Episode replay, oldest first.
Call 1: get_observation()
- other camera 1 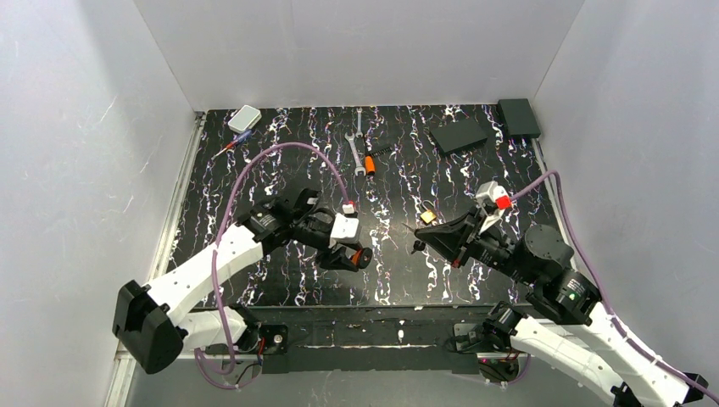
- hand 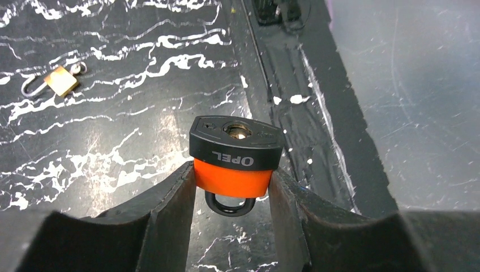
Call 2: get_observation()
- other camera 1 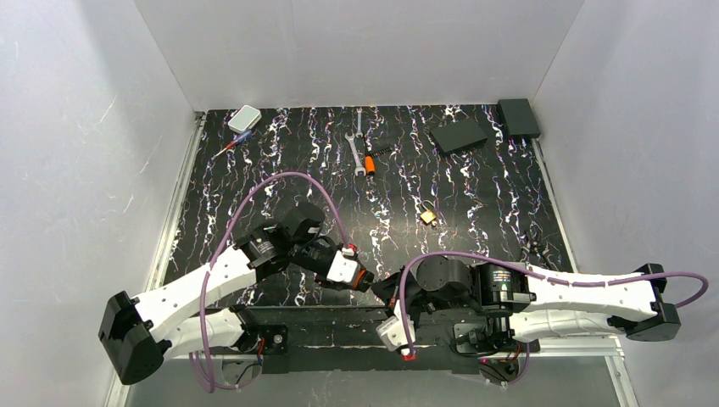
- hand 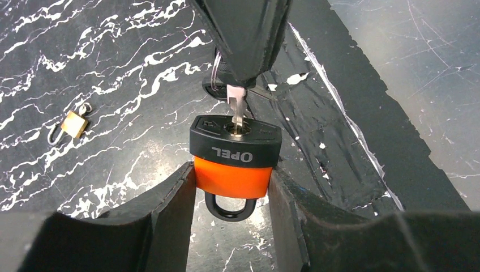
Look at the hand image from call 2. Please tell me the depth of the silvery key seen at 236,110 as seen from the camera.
Depth: 4.7 inches.
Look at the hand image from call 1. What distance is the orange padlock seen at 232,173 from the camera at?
4.8 inches from the camera.
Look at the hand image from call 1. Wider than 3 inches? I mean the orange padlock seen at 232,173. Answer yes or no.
no
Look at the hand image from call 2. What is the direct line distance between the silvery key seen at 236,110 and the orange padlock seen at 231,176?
1.3 inches
